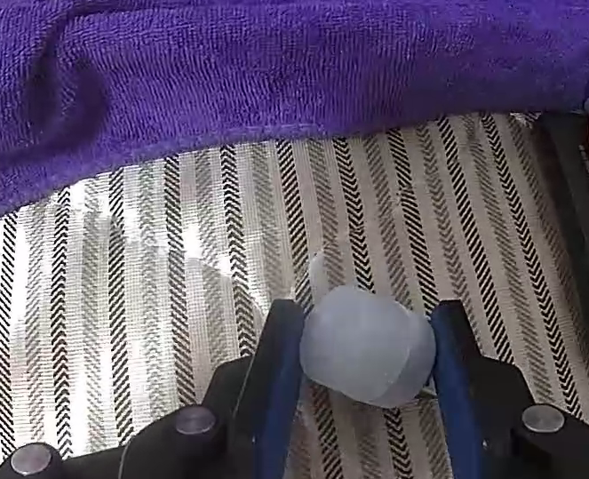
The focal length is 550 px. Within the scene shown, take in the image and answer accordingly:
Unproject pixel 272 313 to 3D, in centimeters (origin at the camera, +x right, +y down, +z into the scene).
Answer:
(-0.5, 1.6, 11.6)

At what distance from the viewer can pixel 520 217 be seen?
0.144 metres

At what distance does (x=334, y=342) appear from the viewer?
10.8 centimetres

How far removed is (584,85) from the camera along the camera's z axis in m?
0.143

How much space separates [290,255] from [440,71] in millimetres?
62

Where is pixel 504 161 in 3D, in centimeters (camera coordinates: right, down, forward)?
(6.1, -2.2, 15.1)

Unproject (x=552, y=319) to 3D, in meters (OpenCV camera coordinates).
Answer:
(0.067, 0.023, 0.132)

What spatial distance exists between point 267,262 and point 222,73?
0.048 m

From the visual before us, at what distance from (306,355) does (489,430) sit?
4.6cm

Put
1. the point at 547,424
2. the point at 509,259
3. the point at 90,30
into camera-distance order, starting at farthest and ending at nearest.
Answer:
the point at 509,259 → the point at 90,30 → the point at 547,424

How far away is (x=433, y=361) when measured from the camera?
0.109 meters

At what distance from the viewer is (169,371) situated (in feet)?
0.411

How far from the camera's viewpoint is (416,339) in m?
0.107

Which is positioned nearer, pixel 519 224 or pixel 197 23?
pixel 197 23

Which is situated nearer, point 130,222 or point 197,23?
point 197,23

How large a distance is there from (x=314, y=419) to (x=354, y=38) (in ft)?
0.296

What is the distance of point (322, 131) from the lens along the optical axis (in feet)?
0.485

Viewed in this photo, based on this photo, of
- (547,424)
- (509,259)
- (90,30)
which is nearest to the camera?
(547,424)

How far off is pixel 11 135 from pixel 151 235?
4.4 cm

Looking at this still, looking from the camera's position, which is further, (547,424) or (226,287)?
(226,287)

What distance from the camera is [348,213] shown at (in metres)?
0.143

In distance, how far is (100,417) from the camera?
0.394ft

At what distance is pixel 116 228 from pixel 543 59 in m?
0.125
